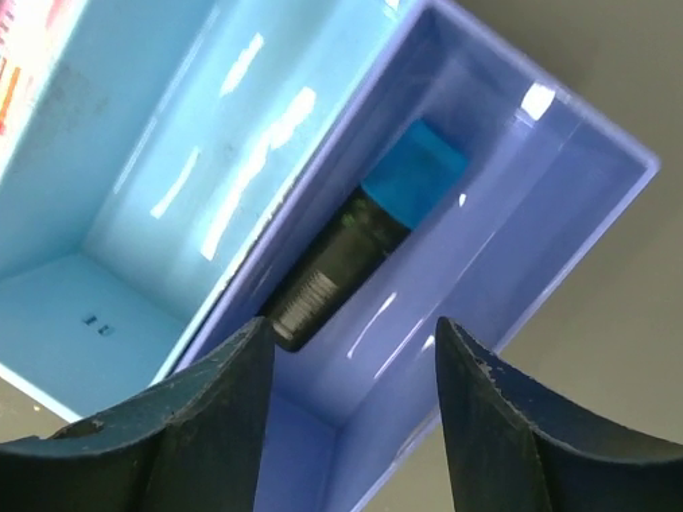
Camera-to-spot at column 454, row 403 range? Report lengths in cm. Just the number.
12.0
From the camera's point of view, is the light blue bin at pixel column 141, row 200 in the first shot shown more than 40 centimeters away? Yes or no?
no
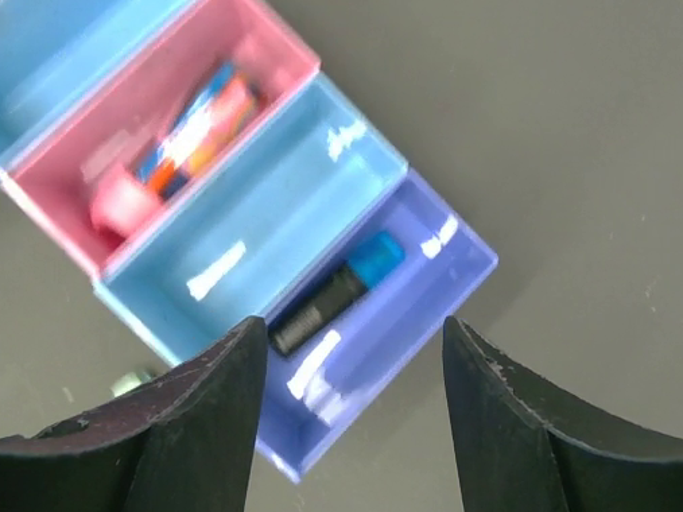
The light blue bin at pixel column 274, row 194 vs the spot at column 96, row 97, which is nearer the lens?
spot at column 96, row 97
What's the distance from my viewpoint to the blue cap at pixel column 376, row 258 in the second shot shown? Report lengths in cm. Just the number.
34.4
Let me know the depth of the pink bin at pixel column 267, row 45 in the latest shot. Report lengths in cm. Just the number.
33.8
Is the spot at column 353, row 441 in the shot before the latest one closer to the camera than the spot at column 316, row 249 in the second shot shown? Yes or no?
yes
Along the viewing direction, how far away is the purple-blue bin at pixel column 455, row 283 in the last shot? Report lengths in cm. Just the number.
32.5
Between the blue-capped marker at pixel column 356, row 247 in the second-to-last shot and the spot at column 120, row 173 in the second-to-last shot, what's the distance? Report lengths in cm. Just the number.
10.5
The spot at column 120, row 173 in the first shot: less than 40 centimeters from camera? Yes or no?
yes
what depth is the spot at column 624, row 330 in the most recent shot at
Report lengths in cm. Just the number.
37.2
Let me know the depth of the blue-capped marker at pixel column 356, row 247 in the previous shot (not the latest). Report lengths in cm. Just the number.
20.0
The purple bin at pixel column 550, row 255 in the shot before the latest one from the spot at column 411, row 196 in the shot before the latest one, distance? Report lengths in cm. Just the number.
5.9
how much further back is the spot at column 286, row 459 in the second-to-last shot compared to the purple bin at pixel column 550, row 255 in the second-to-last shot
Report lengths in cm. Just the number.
5.7
